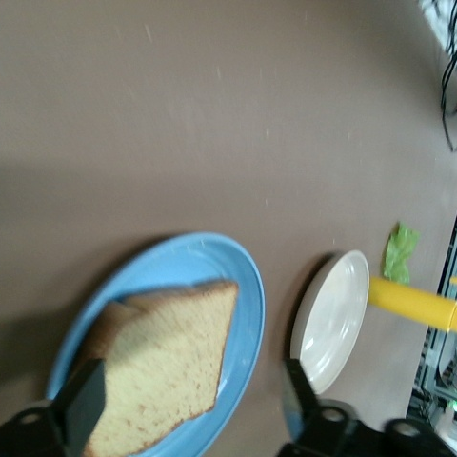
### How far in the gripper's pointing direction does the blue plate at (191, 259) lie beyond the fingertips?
approx. 0.119 metres

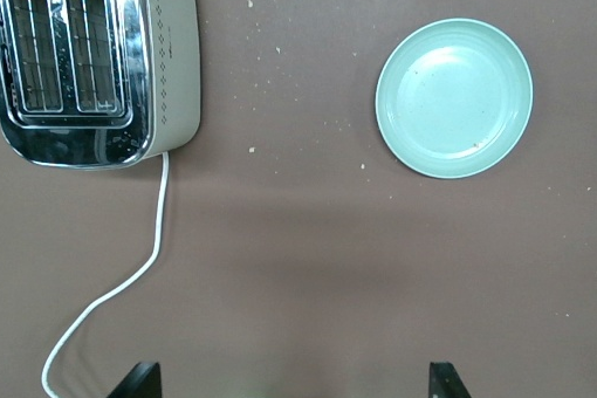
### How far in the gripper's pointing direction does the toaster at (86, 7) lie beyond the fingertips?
approx. 0.274 metres

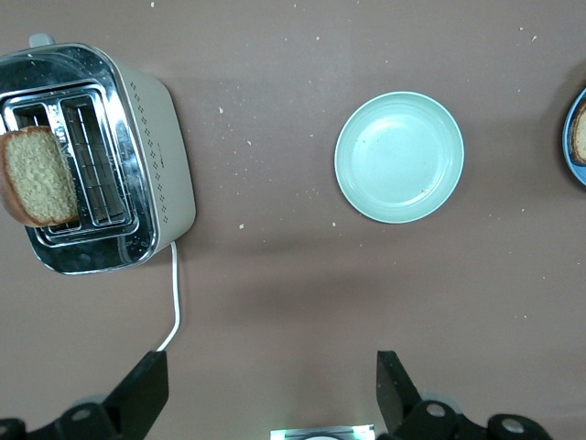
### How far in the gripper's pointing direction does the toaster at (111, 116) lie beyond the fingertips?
approx. 0.225 metres

